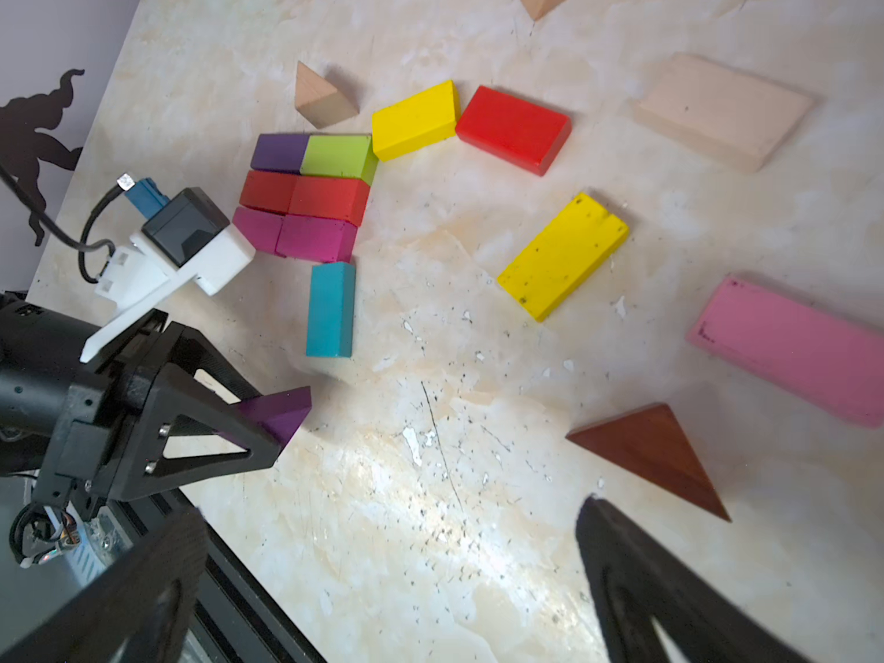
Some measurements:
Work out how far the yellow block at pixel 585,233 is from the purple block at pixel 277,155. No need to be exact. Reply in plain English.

Between the yellow block at pixel 585,233 and the purple block at pixel 277,155, the distance is 10 inches.

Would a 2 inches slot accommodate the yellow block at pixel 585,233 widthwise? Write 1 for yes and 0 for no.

1

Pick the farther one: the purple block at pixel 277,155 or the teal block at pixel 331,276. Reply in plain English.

Between the teal block at pixel 331,276 and the purple block at pixel 277,155, the one that lies farther from the camera is the purple block.

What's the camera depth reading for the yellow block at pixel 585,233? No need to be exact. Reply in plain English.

From where the picture was taken, the yellow block at pixel 585,233 is about 8 inches away.

